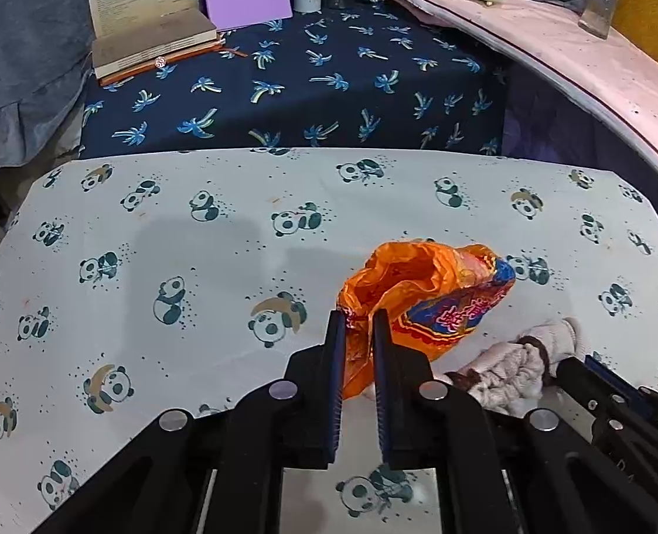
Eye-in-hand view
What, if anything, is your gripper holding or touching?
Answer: A crumpled orange plastic packet is between the tips of the gripper's jaws, though it isn't clear whether they are gripping it.
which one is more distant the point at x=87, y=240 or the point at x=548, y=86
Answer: Between the point at x=548, y=86 and the point at x=87, y=240, the one that lies farther from the camera is the point at x=548, y=86.
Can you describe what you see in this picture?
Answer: Two black gripper jaws reach towards a crumpled orange packet on a white panda-print surface, with a whitish fabric item to the right and a dark blue palm-tree-print cloth and some books behind.
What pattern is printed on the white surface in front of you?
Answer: It is printed with small cartoon pandas and scattered dots.
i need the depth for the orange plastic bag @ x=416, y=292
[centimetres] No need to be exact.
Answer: The orange plastic bag @ x=416, y=292 is at a depth of 13 cm.
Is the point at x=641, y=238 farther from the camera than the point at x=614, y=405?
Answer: yep
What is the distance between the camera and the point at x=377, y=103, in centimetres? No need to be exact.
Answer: The photo places the point at x=377, y=103 at a depth of 47 cm.
